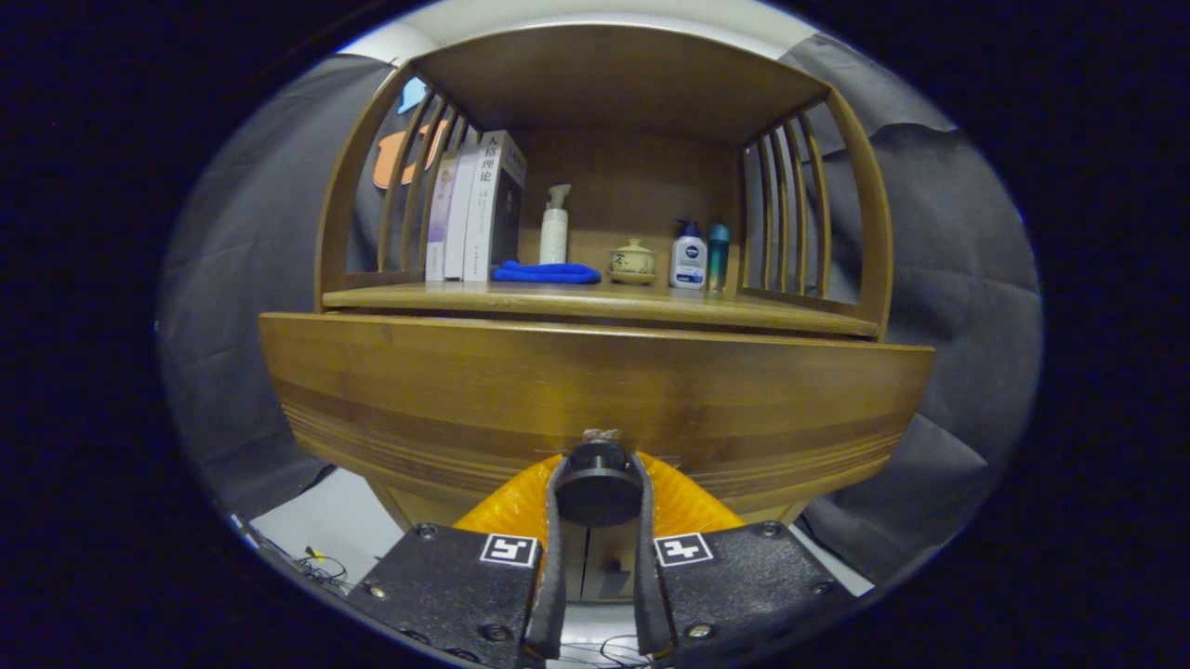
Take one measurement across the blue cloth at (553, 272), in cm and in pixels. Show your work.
Physical size ≈ 14.8 cm
Edges: (496, 270), (601, 274)
Size in pixels = √((601 − 496)² + (274 − 270)²) = 105 px
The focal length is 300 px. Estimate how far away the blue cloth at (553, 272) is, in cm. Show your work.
Depth = focal length × physical size ÷ size in pixels = 300 × 14.8 ÷ 105 = 42.3 cm
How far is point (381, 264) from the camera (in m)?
0.282
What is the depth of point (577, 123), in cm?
43.6
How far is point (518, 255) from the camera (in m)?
0.522
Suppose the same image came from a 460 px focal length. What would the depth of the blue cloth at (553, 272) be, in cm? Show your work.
Depth = focal length × physical size ÷ size in pixels = 460 × 14.8 ÷ 105 = 64.8 cm
